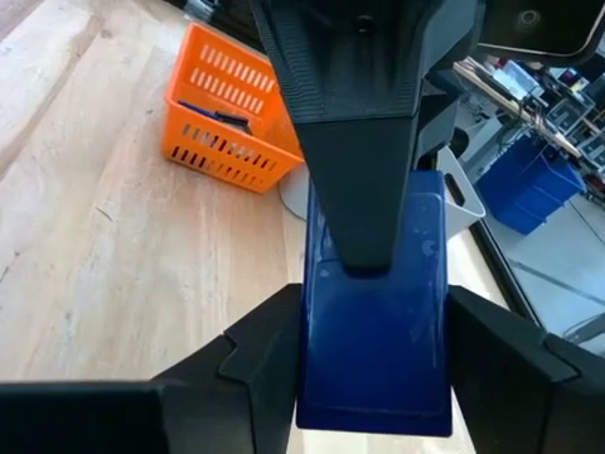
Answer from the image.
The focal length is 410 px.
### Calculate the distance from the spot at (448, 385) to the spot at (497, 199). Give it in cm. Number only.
314.1

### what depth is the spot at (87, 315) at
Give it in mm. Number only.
216

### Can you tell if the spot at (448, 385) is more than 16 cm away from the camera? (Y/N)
N.

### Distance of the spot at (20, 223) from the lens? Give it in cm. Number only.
23.0

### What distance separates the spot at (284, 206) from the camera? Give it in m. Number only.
0.362

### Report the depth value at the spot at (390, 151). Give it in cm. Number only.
8.3

